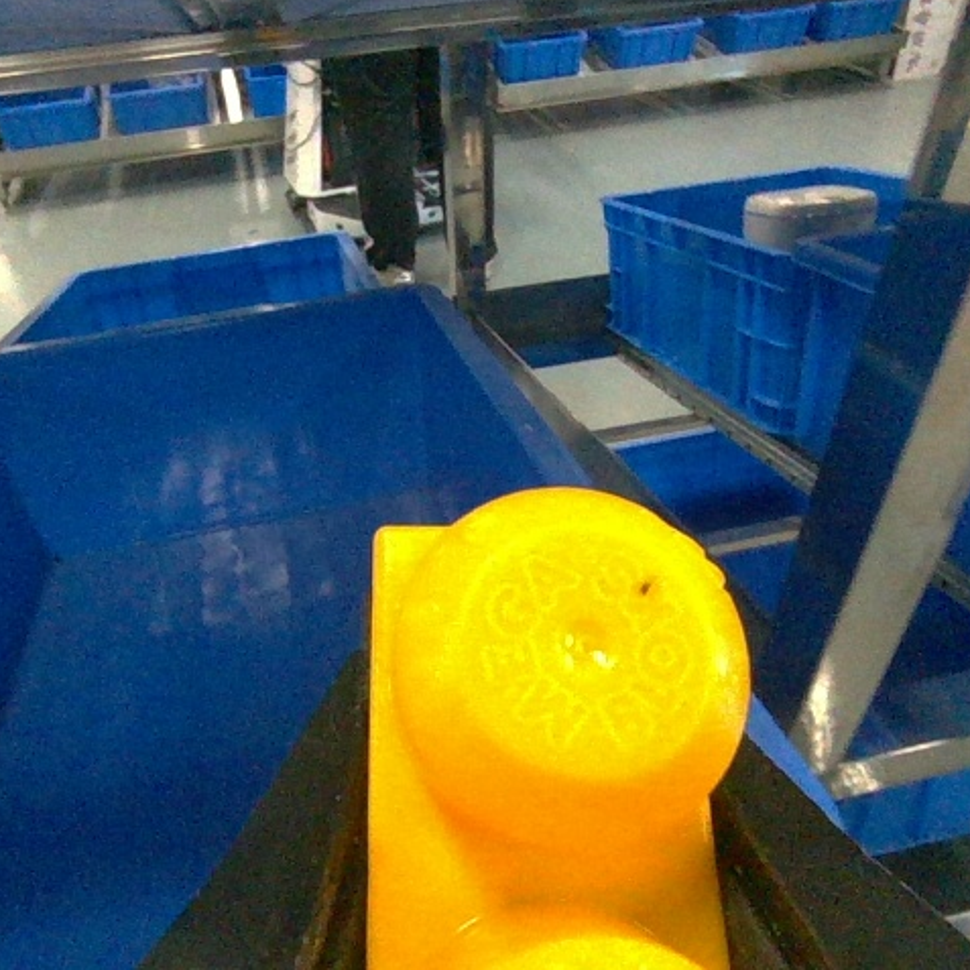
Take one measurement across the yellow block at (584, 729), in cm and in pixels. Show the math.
Physical size ~ 3.1 cm
Opposite edges: (371, 727), (741, 732)
Size in pixels = sqrt((741 - 371)**2 + (732 - 727)**2) = 370 px
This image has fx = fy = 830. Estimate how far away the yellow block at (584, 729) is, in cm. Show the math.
Depth = focal length * physical size / size in pixels = 830 * 3.1 / 370 = 7.0 cm
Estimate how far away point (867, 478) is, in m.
0.304
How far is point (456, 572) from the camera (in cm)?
6.8
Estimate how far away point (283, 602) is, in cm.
57.5
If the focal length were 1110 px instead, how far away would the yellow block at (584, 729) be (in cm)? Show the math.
Depth = focal length * physical size / size in pixels = 1110 * 3.1 / 370 = 9.3 cm
